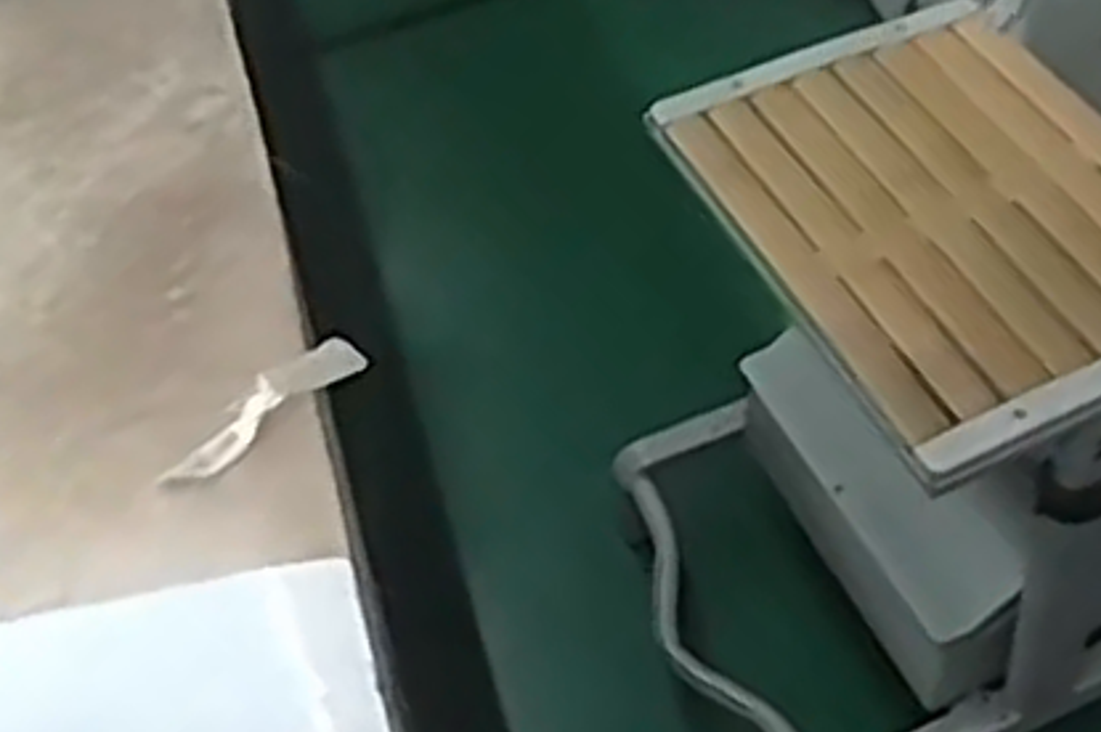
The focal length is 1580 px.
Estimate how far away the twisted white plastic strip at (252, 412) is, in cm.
58.2
